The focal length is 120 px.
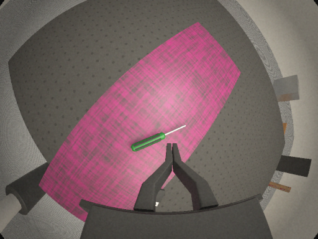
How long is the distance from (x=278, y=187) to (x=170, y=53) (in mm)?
2830

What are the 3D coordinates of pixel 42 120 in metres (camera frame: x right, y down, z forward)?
(-0.224, 0.002, 0.157)

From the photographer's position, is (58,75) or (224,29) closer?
(58,75)

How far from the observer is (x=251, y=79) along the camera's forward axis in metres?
0.334

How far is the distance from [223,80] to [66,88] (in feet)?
1.187

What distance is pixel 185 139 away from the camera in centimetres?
24.1

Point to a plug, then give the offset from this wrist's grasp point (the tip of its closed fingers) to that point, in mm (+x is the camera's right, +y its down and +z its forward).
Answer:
[159, 196], offset (-11, 126, 93)

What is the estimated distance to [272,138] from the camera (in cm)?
38.7

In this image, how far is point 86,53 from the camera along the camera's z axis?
185 mm

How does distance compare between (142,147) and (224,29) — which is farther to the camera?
(224,29)

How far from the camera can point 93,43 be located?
0.619ft

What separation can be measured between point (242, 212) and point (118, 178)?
0.687 feet

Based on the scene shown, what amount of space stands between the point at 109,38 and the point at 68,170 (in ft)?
0.895

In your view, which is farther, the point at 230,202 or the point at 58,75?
the point at 230,202

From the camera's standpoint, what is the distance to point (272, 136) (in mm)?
390

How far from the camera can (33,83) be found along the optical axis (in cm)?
14.7

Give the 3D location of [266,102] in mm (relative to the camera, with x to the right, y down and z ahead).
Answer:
(458, -73, 369)

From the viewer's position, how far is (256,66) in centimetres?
35.6

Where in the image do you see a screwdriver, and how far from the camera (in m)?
(151, 140), 0.206 m
